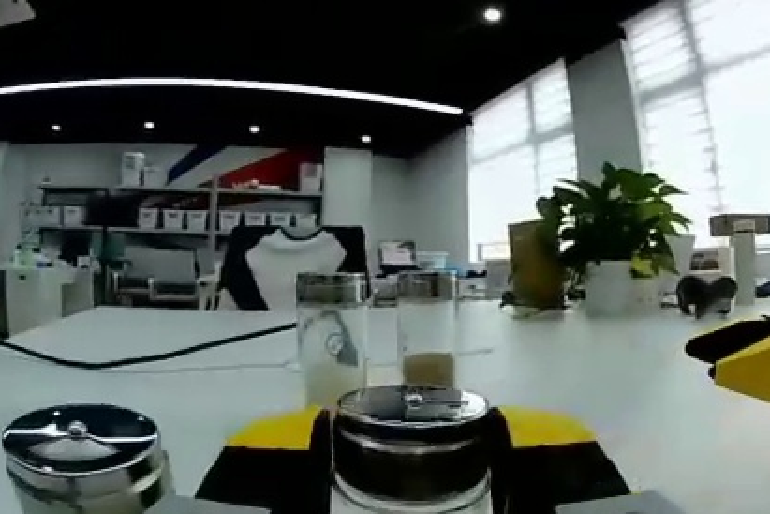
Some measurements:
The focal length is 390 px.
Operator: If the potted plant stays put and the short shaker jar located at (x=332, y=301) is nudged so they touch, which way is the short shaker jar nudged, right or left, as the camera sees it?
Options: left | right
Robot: right
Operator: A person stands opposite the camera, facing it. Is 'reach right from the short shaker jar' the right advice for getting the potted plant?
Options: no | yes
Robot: no
